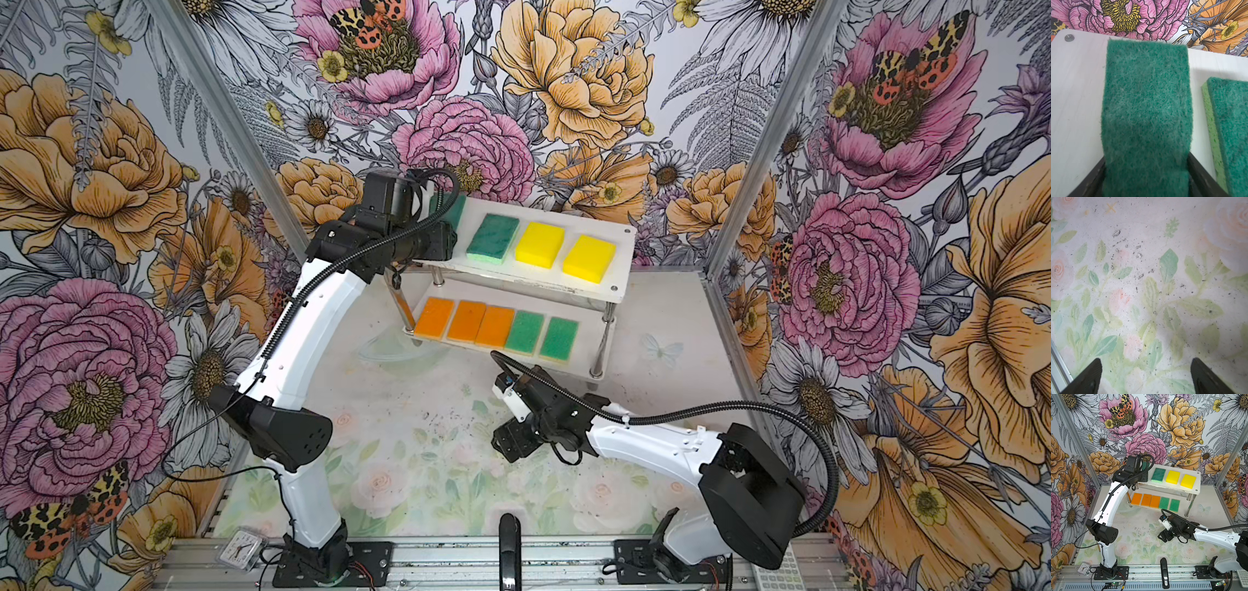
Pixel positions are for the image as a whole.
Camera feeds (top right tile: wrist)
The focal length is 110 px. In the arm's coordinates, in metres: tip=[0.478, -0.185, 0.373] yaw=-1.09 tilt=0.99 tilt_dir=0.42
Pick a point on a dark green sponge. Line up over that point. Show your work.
Dark green sponge: pixel (1147, 93)
Where the gripper would land: (1146, 159)
Gap right in the image ~ -0.004 m
Gap up in the image ~ 0.039 m
Image right, in the arm's axes = (cos(yaw), sin(yaw)) = (cos(-1.09), sin(-1.09)) = (0.462, -0.887)
Image up, in the arm's axes = (-sin(yaw), cos(yaw)) = (0.887, 0.462)
Move = gap right * image right + gap up * image up = -0.004 * (0.462, -0.887) + 0.039 * (0.887, 0.462) = (0.033, 0.022) m
Target = tip + move = (0.478, -0.185) + (0.033, 0.022) = (0.511, -0.163) m
Distance to move = sqrt(0.033**2 + 0.022**2) = 0.040 m
Already lined up (within 0.02 m)? 0.040 >= 0.02, so no
